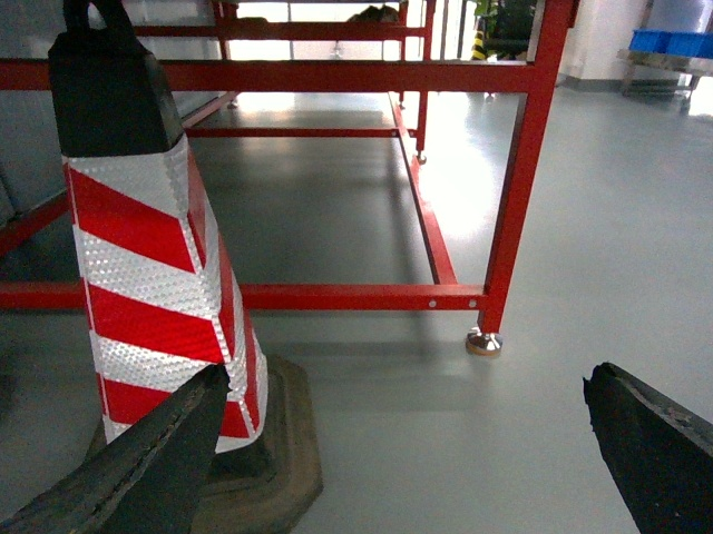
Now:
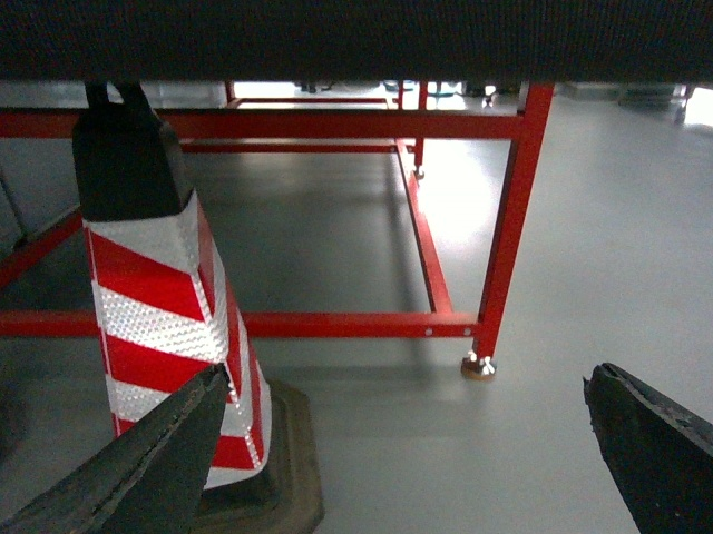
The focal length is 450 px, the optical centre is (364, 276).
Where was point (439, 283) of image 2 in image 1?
[443, 256]
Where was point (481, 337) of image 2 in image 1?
[487, 310]
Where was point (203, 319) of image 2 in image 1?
[193, 270]
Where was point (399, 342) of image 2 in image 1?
[401, 316]
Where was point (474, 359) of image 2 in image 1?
[479, 334]
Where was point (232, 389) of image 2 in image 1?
[224, 349]
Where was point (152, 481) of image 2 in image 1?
on the gripper
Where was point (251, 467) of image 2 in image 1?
[245, 436]
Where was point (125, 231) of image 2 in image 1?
[108, 169]
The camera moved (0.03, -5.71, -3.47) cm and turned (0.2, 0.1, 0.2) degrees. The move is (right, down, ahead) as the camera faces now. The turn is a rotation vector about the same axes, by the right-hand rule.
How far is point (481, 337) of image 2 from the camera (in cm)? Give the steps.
In image 1: (487, 310)
Lens distortion: small
With the camera's turn undone = (487, 310) rotated by (-0.2, -0.1, -0.2) degrees = (486, 311)
Shift in y = 311 − 337 = -26 px
Pixels from centre = 311 − 276 = 35 px
Depth = (focal length × move down − pixels from centre × move ahead) ÷ shift = (450 × (-5.71) − 35 × (-3.47)) ÷ (-26) = (-2569.5 − (-121.45)) ÷ (-26) = -2448.05 ÷ (-26) = 94.2 cm
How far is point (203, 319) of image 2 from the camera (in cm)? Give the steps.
In image 1: (193, 270)
Lens distortion: small
With the camera's turn undone = (193, 270) rotated by (-0.2, -0.1, -0.2) degrees = (192, 272)
Shift in y = 272 − 319 = -47 px
Pixels from centre = 272 − 276 = -4 px
Depth = (focal length × move down − pixels from centre × move ahead) ÷ shift = (450 × (-5.71) − (-4) × (-3.47)) ÷ (-47) = (-2569.5 − 13.88) ÷ (-47) = -2583.38 ÷ (-47) = 55.0 cm
